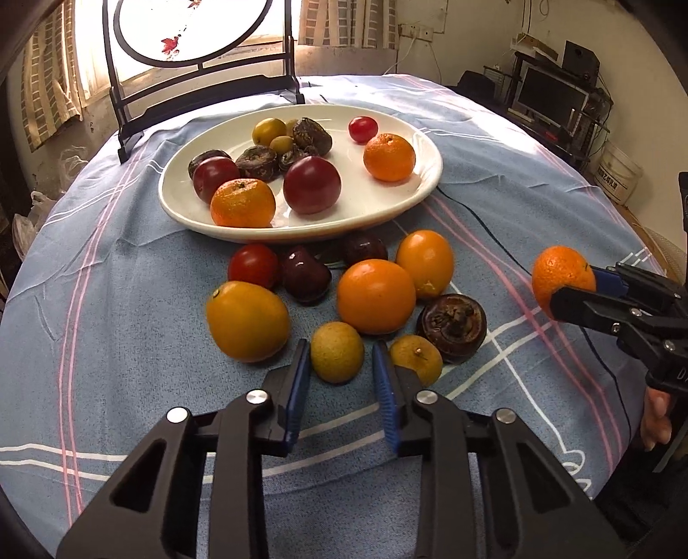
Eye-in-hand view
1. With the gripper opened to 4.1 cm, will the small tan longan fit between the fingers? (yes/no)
Yes
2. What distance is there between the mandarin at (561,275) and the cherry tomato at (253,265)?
Roughly 16 cm
